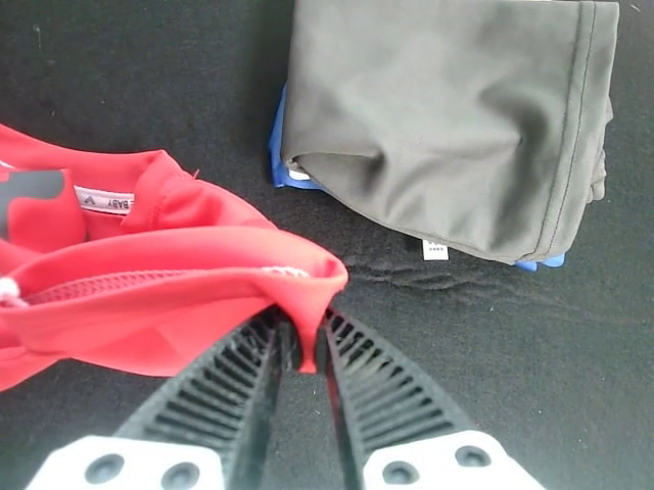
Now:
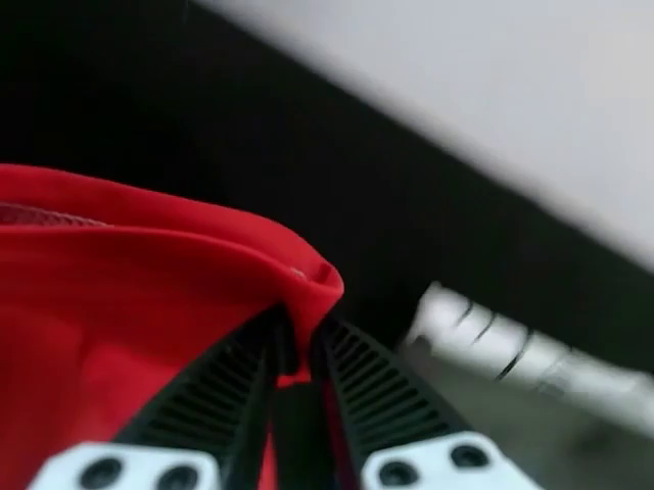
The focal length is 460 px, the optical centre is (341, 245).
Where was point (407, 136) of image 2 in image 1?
out of view
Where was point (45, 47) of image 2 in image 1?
out of view
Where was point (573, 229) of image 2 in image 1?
out of view
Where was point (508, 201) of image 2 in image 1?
out of view
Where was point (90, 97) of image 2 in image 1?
out of view
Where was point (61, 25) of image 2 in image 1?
out of view
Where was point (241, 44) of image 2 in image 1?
out of view
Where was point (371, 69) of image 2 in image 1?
out of view
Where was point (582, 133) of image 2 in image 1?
out of view
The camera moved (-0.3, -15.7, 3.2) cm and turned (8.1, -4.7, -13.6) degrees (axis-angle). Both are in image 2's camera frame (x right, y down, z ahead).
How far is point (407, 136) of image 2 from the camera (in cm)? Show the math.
Match in image 1: out of view, so can't triangulate
Estimated depth: about 35.0 cm
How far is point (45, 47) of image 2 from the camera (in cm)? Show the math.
Match in image 1: out of view, so can't triangulate
Estimated depth: about 29.5 cm
